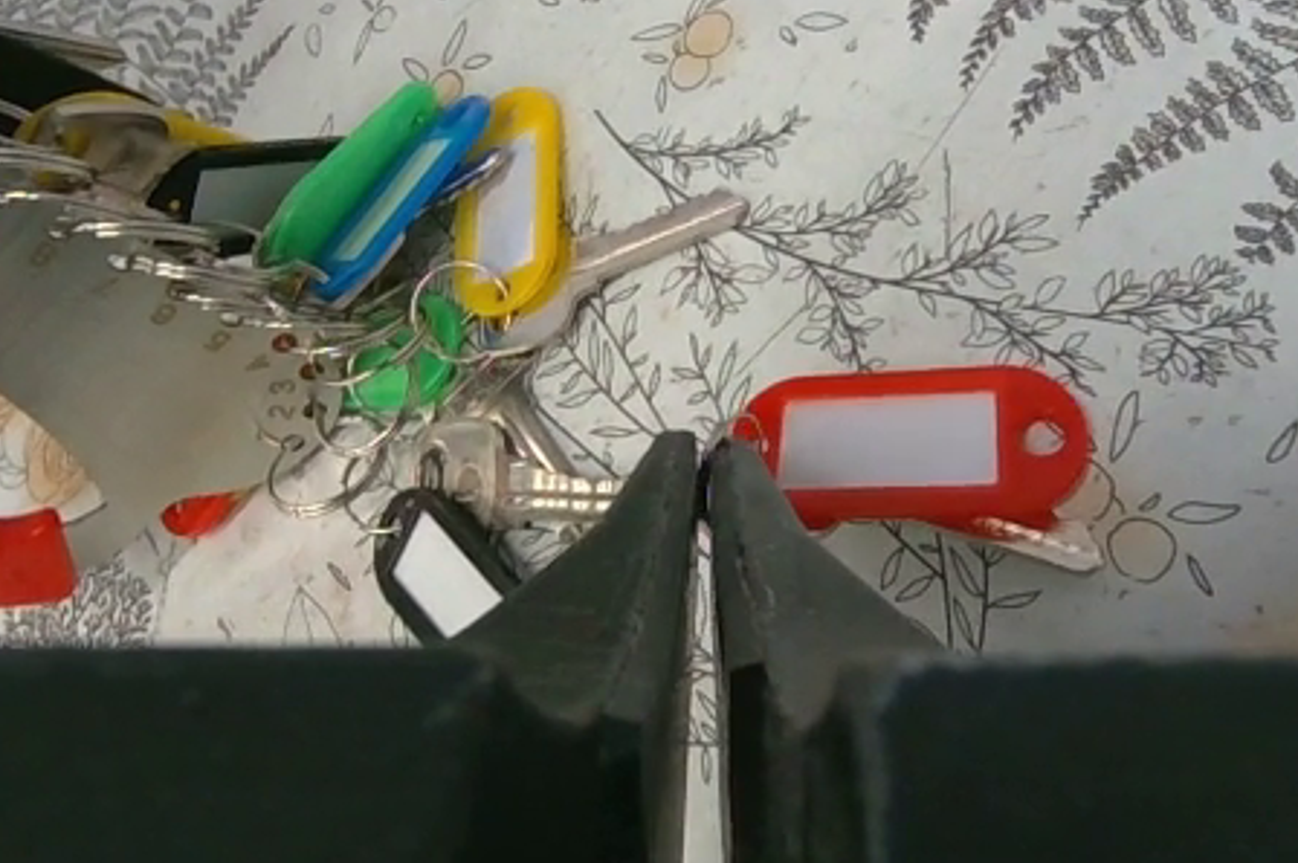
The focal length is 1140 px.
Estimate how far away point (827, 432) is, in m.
0.156
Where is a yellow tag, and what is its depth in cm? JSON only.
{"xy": [508, 224], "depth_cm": 20.6}
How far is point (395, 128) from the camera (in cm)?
20.4
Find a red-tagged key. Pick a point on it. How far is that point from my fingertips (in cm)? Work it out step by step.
Where the fingertips would meet: at (703, 467), depth: about 14.9 cm
Red-tagged key: at (951, 444), depth: about 14.8 cm
Forward = object depth - fingertip depth = 14.8 - 14.9 = -0.1 cm
Right of the fingertips: about 3.2 cm
Down from the fingertips: about -0.3 cm
Total distance = sqrt(forward^2 + right^2 + down^2) = sqrt((-0.1)^2 + 3.2^2 + (-0.3)^2) = 3.2 cm
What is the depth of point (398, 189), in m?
0.201
